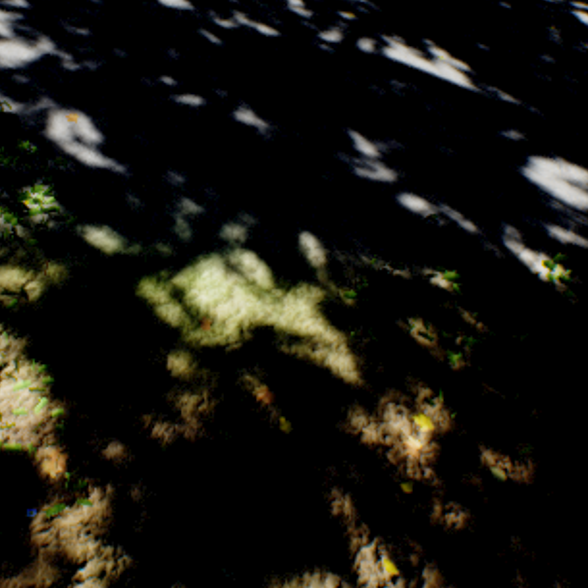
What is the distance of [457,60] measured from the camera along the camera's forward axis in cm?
661

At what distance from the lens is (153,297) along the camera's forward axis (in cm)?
372

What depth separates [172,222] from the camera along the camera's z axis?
13.5ft

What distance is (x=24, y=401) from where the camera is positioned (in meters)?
3.11

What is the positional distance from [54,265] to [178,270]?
2.55ft

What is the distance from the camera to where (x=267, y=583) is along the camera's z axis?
118 inches

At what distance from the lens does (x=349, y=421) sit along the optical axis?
3.62 meters

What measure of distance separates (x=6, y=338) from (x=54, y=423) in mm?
553

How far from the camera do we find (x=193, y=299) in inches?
150

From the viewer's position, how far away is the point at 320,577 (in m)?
3.10

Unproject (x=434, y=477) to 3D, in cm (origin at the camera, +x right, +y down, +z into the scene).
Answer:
(67, 90, 358)

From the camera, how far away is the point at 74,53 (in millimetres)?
5036

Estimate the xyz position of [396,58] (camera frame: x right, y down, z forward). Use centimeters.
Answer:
(102, -245, 633)

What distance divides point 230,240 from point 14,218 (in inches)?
56.5

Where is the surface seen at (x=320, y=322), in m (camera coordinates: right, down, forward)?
(0.13, 0.15, 3.98)

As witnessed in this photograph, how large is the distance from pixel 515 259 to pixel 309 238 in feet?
5.01
